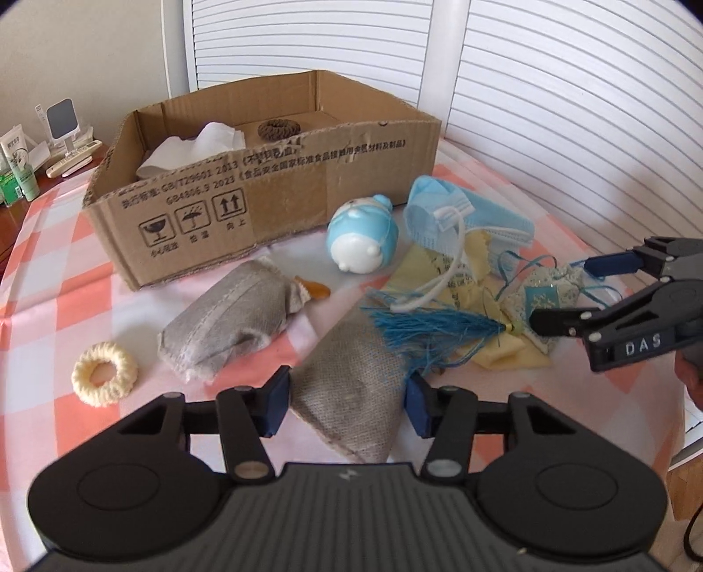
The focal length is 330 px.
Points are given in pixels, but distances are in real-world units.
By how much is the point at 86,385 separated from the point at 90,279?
0.11 metres

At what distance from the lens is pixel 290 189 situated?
20.3cm

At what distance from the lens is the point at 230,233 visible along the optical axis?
8.06 inches

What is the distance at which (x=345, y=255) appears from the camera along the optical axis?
199 millimetres

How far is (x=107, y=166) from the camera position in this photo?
7.20 inches

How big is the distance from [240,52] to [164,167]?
0.57 meters

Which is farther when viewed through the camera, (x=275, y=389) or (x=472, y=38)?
(x=472, y=38)

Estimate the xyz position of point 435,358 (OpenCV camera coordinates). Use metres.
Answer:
(0.046, 0.034, 0.167)

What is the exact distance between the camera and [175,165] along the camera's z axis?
0.26 m

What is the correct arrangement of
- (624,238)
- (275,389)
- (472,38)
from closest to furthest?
1. (275,389)
2. (472,38)
3. (624,238)

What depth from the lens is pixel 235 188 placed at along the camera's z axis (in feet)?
0.60

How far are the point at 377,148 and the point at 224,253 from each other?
12.8 cm

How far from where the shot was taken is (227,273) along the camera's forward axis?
213 mm

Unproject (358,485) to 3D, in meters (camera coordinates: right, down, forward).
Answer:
(0.002, 0.035, 0.053)

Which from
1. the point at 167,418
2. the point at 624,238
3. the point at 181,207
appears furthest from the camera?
the point at 624,238

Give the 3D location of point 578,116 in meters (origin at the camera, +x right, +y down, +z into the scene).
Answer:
(0.288, -0.222, 0.289)

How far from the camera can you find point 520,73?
30.3 centimetres

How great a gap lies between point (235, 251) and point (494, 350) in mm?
178

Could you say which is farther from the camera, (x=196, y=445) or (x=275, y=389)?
(x=196, y=445)

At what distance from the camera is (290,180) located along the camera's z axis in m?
0.20

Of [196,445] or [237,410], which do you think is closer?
[237,410]

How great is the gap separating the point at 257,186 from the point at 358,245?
0.239 feet

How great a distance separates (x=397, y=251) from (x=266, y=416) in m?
0.17
